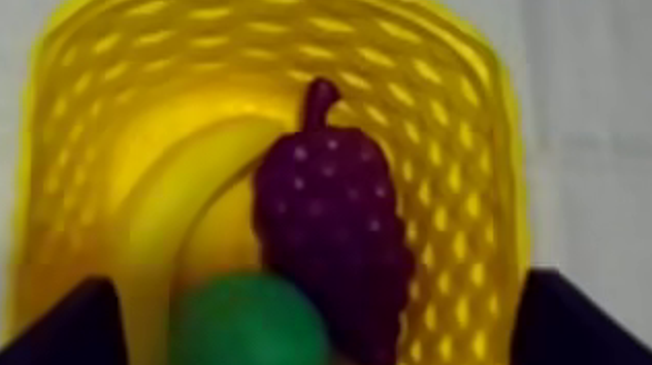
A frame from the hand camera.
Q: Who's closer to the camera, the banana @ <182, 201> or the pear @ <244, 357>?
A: The pear.
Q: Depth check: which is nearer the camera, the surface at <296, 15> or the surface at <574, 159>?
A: The surface at <296, 15>.
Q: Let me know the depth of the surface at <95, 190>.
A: 32.9 centimeters.
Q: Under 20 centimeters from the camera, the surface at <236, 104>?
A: No.
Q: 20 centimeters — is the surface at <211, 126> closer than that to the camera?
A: No.
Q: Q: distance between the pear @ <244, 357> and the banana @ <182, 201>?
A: 9.4 centimeters.
